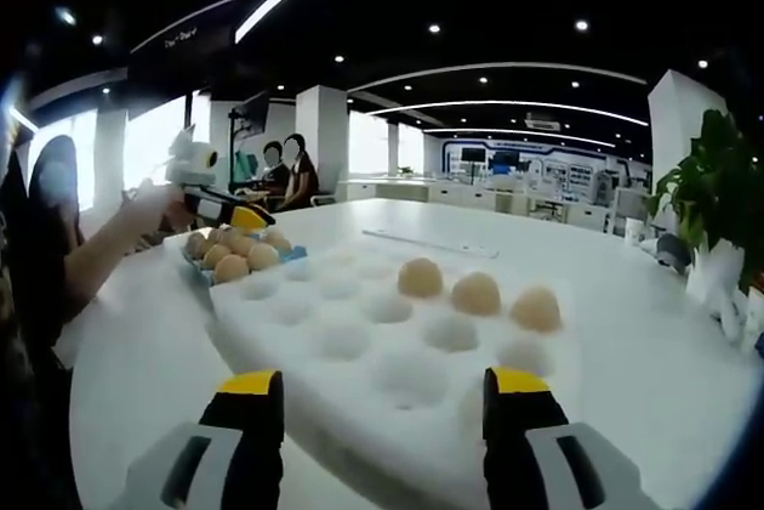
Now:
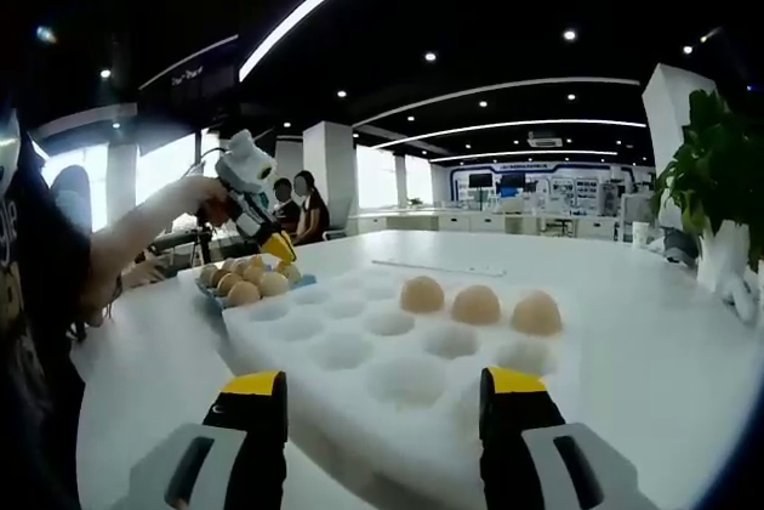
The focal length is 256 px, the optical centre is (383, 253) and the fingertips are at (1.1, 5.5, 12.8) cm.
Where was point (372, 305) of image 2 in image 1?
[367, 286]
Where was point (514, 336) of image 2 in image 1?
[515, 331]
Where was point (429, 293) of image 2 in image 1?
[428, 277]
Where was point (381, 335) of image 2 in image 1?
[378, 322]
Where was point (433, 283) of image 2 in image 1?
[433, 266]
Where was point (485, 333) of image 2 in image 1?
[485, 325]
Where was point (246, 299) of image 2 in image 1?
[235, 274]
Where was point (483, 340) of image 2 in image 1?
[483, 333]
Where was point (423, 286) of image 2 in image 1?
[422, 269]
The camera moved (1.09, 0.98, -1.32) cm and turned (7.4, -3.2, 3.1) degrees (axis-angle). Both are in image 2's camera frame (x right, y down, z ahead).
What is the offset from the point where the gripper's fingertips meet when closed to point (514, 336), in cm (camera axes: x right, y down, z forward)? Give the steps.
In image 1: (515, 331)
Lens distortion: large, but it has little effect on this depth
Corrected for the turn = (515, 331) rotated by (-7.4, 3.2, -3.1) degrees = (546, 364)
Disparity in x = 546 - 514 = 32 px
Pixels from centre = 546 - 383 = 163 px
Depth = (focal length * move right - pixels from centre * move ahead) / disparity = (256 * 1.09 - 163 * (-1.32)) / 32 = (279.04 - (-215.16)) / 32 = 494.2 / 32 = 15.4 cm
Right of the camera: about 9.1 cm
Down from the camera: about 5.8 cm
Offset = (right, down, depth) - fingertips = (9.1, 5.8, 15.4) - (1.1, 5.5, 12.8) = (8.0, 0.3, 2.6) cm
Would the fingertips close on that exact spot? no
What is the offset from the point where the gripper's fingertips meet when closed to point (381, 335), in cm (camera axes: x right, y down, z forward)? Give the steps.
In image 1: (378, 322)
Lens distortion: too large to triangulate
Depth by eye: about 18.6 cm
Right of the camera: about -0.1 cm
Down from the camera: about 6.2 cm
Offset = (right, down, depth) - fingertips = (-0.1, 6.2, 18.6) - (1.1, 5.5, 12.8) = (-1.2, 0.7, 5.8) cm
Would the fingertips close on that exact spot? no
